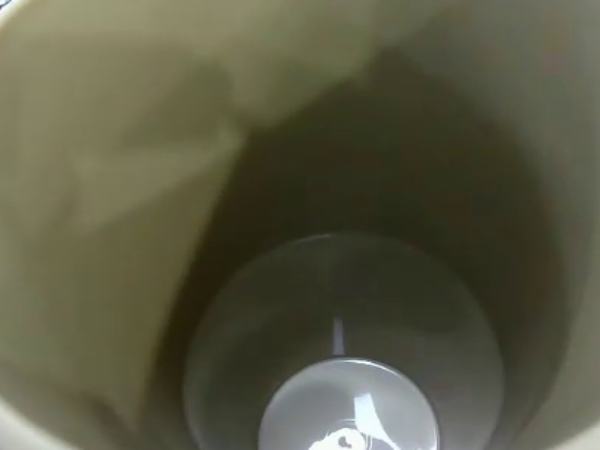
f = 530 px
Which is the closer of the two, the spot at pixel <299, 325> or the spot at pixel <338, 90>? Tell me briefly.
The spot at pixel <338, 90> is in front.
Straight-line distance, the spot at pixel <347, 258> to the spot at pixel <366, 361>, in centimeters? Tell me briefly.
~3.0 cm
Checking: how far is the spot at pixel <305, 333> from my camera right now, in centimeters? Tell me briefly.
Roughly 14.8 cm from the viewpoint.
Can you tell how far the spot at pixel <453, 416> is from the camera, in centimeters? Tell me briefly.
13.2 cm.
